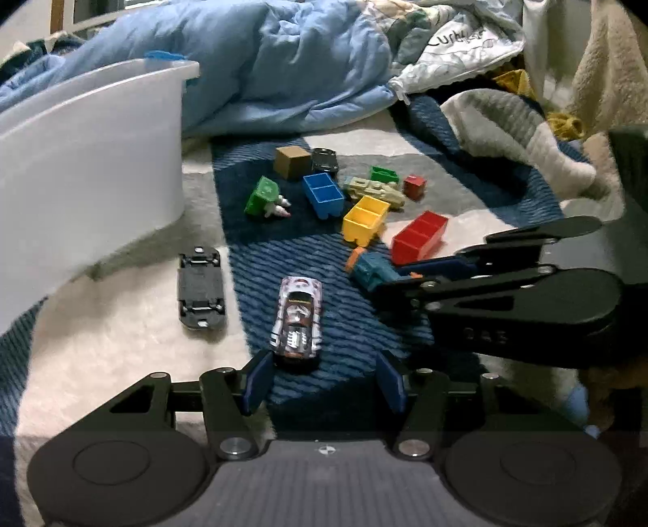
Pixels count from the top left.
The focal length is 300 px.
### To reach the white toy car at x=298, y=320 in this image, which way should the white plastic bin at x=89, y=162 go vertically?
Down

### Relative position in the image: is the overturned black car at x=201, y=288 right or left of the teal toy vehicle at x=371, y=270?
Left

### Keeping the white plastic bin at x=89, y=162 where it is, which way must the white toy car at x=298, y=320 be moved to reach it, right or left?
Left

